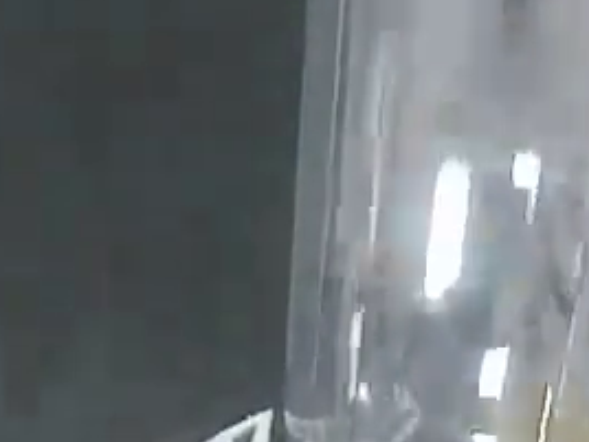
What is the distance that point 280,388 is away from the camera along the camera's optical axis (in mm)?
222

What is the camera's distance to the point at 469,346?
0.102 metres

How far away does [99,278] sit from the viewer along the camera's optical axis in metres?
0.227

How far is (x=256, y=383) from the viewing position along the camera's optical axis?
0.731 ft

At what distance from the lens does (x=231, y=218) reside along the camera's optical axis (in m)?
0.218

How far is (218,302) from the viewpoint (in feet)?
0.728

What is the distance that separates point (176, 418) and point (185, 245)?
41 mm

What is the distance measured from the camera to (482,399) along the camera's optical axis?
0.338 feet

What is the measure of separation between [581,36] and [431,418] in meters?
0.042

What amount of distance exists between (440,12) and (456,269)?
2.5cm

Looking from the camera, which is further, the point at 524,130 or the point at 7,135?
the point at 7,135

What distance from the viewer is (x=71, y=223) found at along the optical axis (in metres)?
0.227

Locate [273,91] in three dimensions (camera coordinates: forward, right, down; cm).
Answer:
(21.1, -0.4, -2.7)

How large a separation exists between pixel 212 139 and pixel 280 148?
0.015 m

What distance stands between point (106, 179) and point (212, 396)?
0.053 meters

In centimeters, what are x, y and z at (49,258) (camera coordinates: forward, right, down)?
(22.9, -5.4, 0.9)

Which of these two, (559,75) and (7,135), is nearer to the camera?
(559,75)

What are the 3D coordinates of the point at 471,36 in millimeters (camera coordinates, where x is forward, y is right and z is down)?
(95, 17, -17)

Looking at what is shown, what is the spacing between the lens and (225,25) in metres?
0.211

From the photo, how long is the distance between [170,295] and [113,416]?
3.3cm
